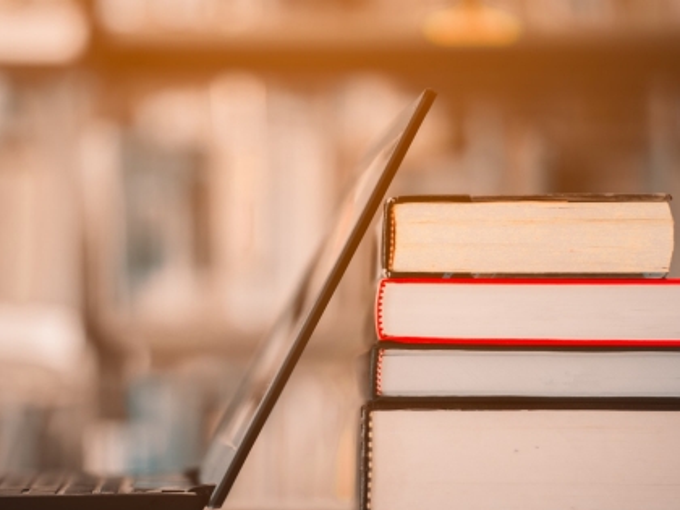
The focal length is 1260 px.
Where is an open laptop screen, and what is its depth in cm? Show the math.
Pixel: (308, 305)
Edge pixels: (211, 505), (425, 91)
Span in pixels = √((425 − 211)² + (505 − 91)²) = 466 px
Actual span ≈ 23.2 cm
Distance from the camera = focal length × actual span ÷ span in pixels = 1260 × 23.2 ÷ 466 = 62.7 cm
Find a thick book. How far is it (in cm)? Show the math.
Pixel: (528, 233)
Edge pixels: (386, 237), (671, 233)
Span in pixels = √((671 − 386)² + (237 − 233)²) = 285 px
Actual span ≈ 13.4 cm
Distance from the camera = focal length × actual span ÷ span in pixels = 1260 × 13.4 ÷ 285 = 59.2 cm
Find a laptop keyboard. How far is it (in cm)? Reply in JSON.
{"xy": [31, 486], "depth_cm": 64.0}
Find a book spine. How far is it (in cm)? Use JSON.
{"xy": [365, 471], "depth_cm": 58.8}
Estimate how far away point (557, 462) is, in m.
0.585
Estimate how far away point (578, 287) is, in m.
0.588
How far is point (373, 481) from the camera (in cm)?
58.7
